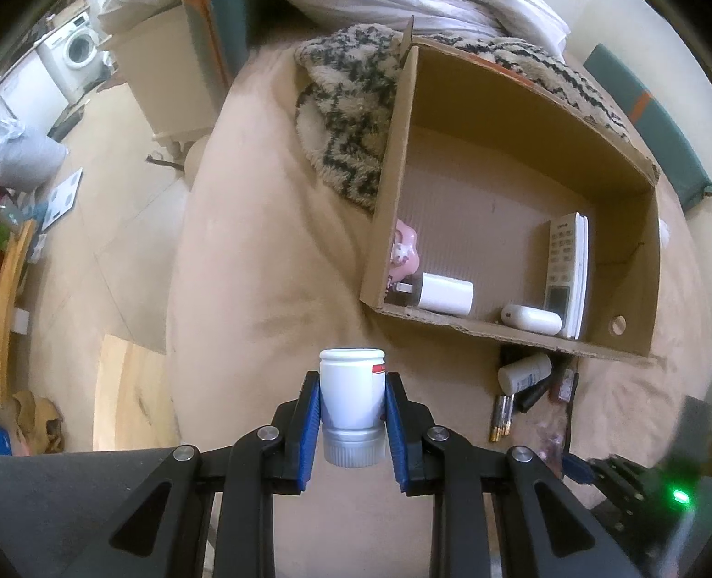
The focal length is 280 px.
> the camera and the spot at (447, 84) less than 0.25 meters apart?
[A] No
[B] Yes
B
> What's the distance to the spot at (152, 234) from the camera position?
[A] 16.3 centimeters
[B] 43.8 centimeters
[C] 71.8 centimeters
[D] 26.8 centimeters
C
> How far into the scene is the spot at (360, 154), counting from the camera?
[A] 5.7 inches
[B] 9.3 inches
B
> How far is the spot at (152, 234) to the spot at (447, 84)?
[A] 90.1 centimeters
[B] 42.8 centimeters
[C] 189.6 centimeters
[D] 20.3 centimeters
A
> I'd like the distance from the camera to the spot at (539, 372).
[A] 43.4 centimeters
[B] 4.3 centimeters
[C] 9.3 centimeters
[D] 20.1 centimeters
D
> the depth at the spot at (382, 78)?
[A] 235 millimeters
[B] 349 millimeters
A
